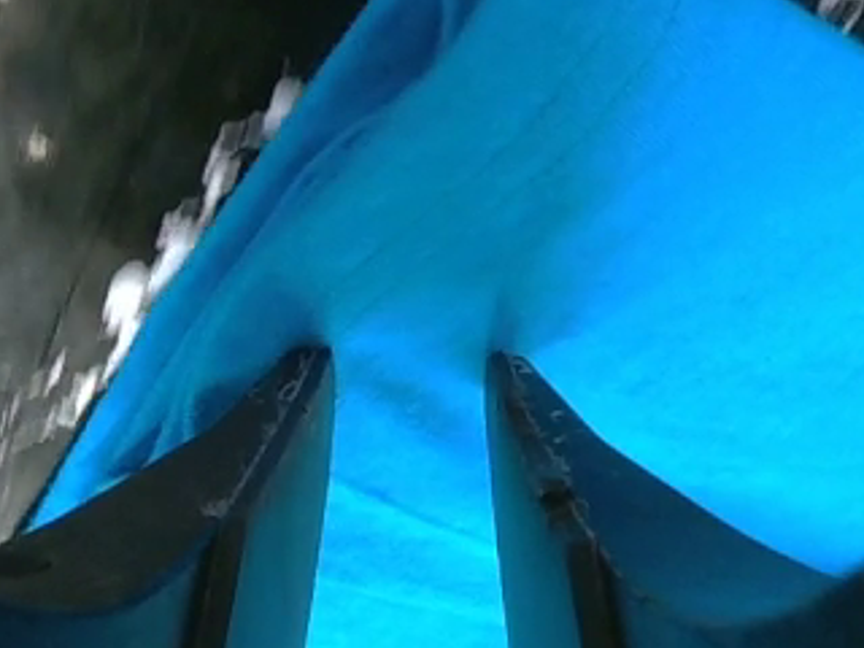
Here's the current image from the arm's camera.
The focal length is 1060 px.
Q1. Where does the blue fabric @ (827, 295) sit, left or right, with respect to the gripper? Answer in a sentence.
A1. For alignment with the blue fabric, the direction of travel is right.

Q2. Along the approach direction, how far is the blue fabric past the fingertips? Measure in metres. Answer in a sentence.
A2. Looking down the gripper's axis, the fingertips are behind the blue fabric by 0.012 m.

